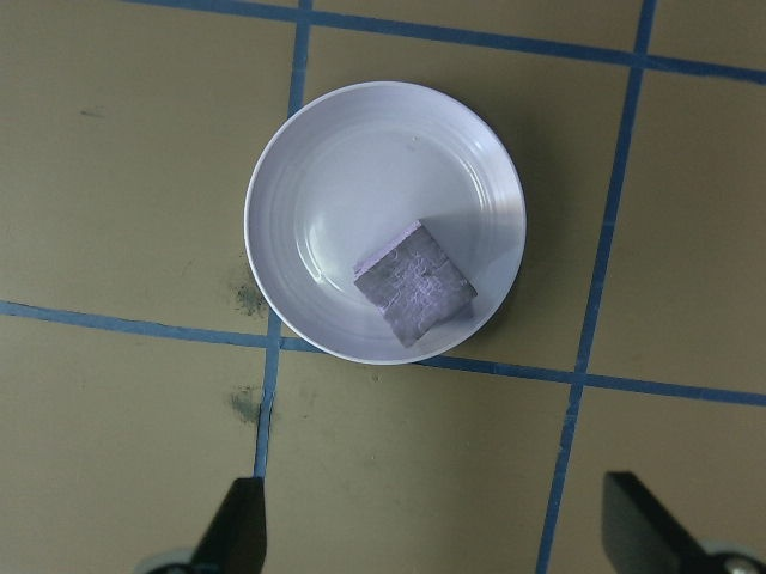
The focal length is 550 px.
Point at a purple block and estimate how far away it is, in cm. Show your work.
Pixel: (411, 280)
Edge pixels: (383, 247), (442, 320)
Size in the image = √((442 - 383)² + (320 - 247)²) = 94 px
Real size ≈ 6.7 cm
Distance from the camera = focal length · real size / size in the image = 550 · 6.7 / 94 = 39.2 cm
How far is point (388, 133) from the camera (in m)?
0.406
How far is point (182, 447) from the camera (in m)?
0.449
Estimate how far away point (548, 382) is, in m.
0.439
